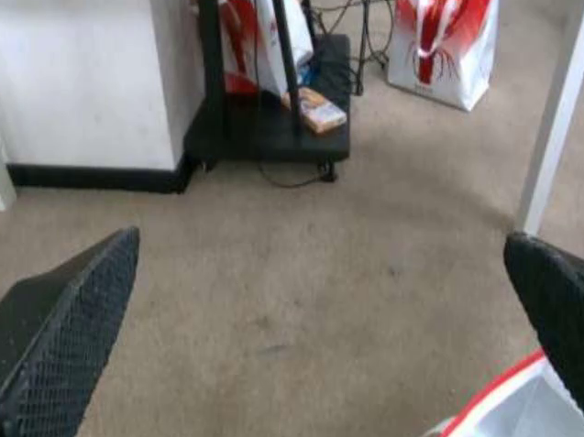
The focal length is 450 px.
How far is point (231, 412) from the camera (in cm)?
69.0
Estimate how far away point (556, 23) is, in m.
1.913
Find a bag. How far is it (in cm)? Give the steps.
Position in the image: (444, 38)
Edges: (394, 25), (495, 38)
Span in pixels = √((495 − 394)² + (38 − 25)²) = 102 px
Physical span ≈ 30.7 cm
Depth = focal length × physical span ÷ span in pixels = 450 × 30.7 ÷ 102 = 135.4 cm
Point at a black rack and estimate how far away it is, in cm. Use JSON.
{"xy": [248, 127], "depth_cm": 115.0}
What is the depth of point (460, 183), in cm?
110.6
